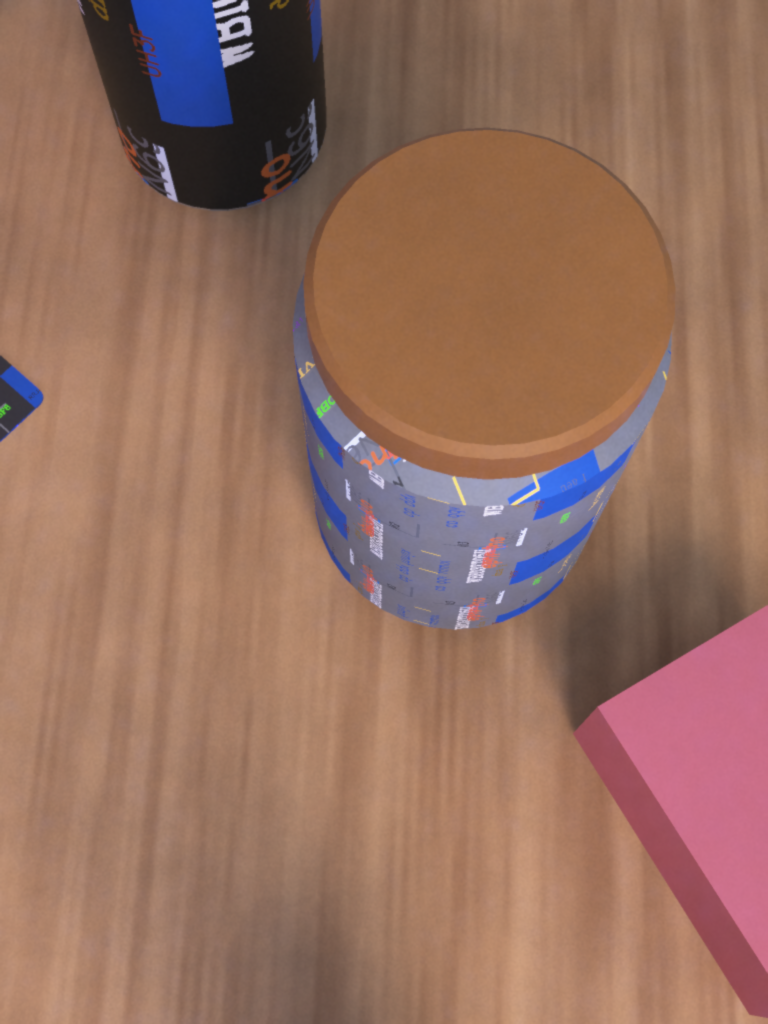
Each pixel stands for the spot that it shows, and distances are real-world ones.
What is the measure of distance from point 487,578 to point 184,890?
0.388 feet

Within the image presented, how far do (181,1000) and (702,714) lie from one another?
15.1 cm

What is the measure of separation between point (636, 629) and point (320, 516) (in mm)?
96

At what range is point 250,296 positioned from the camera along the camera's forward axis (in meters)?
0.395

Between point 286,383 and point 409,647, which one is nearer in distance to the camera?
point 409,647

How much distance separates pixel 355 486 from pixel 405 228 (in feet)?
0.184

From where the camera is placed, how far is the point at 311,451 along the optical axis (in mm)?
299

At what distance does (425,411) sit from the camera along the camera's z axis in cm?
24.2

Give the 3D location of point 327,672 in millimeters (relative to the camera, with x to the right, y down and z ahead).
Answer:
(-16, 45, 357)

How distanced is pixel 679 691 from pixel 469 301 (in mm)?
121

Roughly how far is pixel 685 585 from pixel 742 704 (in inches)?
2.31

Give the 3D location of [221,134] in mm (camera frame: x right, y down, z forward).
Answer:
(-46, -107, 363)

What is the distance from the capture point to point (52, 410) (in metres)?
0.382

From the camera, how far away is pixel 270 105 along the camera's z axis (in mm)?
360

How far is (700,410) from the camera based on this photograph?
1.260 ft

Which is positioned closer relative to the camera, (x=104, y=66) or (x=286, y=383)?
(x=104, y=66)

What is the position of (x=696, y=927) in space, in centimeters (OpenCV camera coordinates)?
(8.1, 10.8, 33.4)

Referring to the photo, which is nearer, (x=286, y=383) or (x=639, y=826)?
(x=639, y=826)

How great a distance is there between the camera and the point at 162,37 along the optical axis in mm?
325

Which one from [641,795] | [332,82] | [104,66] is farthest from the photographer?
[332,82]

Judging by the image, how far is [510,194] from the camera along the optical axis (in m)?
0.257

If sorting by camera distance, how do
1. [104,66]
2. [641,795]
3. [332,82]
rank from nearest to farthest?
[641,795] < [104,66] < [332,82]

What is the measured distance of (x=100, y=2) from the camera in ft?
1.057
